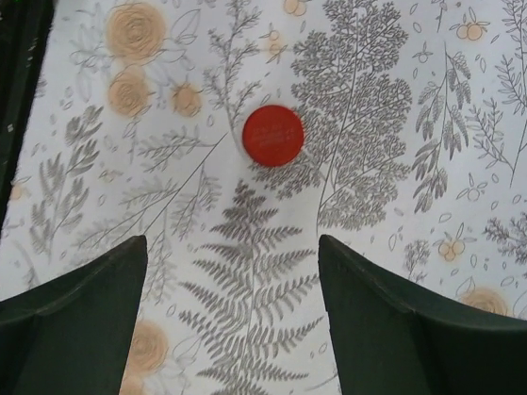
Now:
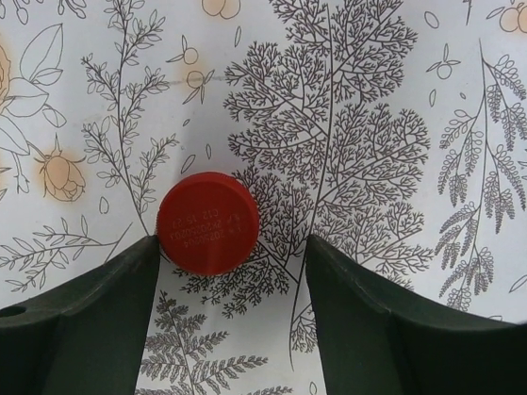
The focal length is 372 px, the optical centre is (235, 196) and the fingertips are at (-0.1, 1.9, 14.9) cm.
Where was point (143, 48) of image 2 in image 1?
[246, 28]
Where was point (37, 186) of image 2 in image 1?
[170, 105]
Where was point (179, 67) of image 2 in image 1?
[266, 41]
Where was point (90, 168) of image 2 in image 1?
[205, 97]
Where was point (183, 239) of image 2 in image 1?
[260, 141]
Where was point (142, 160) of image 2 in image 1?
[238, 95]
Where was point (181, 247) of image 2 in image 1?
[258, 146]
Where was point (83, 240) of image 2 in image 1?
[194, 142]
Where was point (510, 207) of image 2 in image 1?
[459, 144]
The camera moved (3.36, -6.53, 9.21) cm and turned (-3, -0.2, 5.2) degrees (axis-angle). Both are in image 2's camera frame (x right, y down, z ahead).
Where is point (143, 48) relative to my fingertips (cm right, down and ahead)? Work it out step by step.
Same point in image 1: (246, 28)
Lens distortion: small
Corrected for the turn = (246, 28) rotated by (3, 0.2, -5.2) degrees = (231, 4)
Parallax in x = 231 - 143 = 88 px
Pixels from centre = 231 - 235 = -4 px
Depth = (focal length * move right - pixels from centre * move ahead) / parallax = (372 * 3.36 - (-4) * 9.21) / 88 = (1249.92 - (-36.84)) / 88 = 1286.76 / 88 = 14.6 cm
Right of the camera = (x - centre x) * depth / focal length = (143 - 235) * 14.6 / 372 = -3.6 cm
Down from the camera = (y - centre y) * depth / focal length = (48 - 196) * 14.6 / 372 = -5.8 cm
Offset = (right, down, depth) - fingertips = (-3.6, -5.8, 14.6) - (-0.1, 1.9, 14.9) = (-3.5, -7.7, -0.3) cm
Between the fingers? no
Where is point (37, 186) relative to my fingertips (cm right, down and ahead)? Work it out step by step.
Same point in image 1: (170, 105)
Lens distortion: small
Corrected for the turn = (170, 105) rotated by (3, 0.2, -5.2) degrees = (161, 90)
Parallax in x = 161 - 37 = 124 px
Pixels from centre = 161 - 235 = -74 px
Depth = (focal length * move right - pixels from centre * move ahead) / parallax = (372 * 3.36 - (-74) * 9.21) / 124 = (1249.92 - (-681.54)) / 124 = 1931.46 / 124 = 15.6 cm
Right of the camera = (x - centre x) * depth / focal length = (37 - 235) * 15.6 / 372 = -8.3 cm
Down from the camera = (y - centre y) * depth / focal length = (186 - 196) * 15.6 / 372 = -0.4 cm
Offset = (right, down, depth) - fingertips = (-8.3, -0.4, 15.6) - (-0.1, 1.9, 14.9) = (-8.2, -2.3, 0.7) cm
Between the fingers? no
